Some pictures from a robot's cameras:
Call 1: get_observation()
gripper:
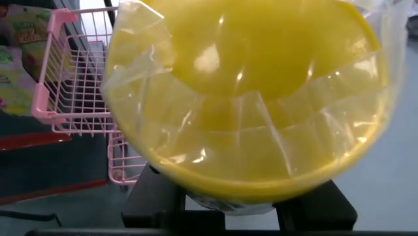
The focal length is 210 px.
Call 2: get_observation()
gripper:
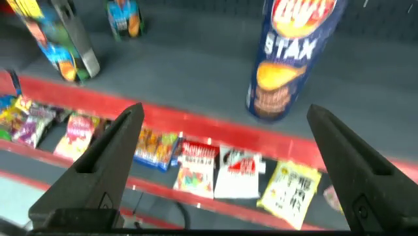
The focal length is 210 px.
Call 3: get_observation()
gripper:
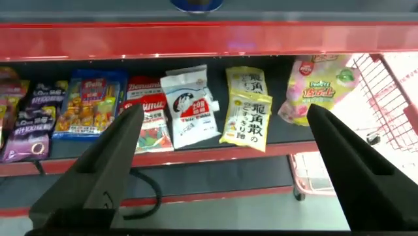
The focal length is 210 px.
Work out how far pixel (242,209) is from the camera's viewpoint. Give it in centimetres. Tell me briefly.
Approximately 101.1 cm.
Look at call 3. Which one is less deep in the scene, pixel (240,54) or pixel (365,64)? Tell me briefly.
Pixel (240,54), by the look of it.
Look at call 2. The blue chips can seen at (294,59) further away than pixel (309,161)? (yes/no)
No.
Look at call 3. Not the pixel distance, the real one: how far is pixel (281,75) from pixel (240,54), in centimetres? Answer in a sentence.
I get 53.6 cm.
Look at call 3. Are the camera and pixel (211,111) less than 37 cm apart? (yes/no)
No.
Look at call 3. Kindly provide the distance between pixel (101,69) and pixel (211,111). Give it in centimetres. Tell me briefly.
Roughly 37.7 cm.
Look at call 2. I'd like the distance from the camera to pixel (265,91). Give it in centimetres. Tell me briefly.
Depth: 26.0 cm.
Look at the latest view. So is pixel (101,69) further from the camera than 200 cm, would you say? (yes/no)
No.
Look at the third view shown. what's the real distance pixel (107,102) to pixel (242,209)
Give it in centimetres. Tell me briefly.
Best guess: 75.9 cm.
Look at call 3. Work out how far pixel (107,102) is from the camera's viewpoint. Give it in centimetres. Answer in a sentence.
It's roughly 63.1 cm from the lens.
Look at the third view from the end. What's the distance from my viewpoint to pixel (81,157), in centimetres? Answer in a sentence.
Pixel (81,157) sits about 95.5 cm away.
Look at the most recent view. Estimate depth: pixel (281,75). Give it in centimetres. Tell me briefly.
Roughly 75.6 cm from the viewpoint.
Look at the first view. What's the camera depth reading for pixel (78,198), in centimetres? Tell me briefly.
98.0 cm or so.
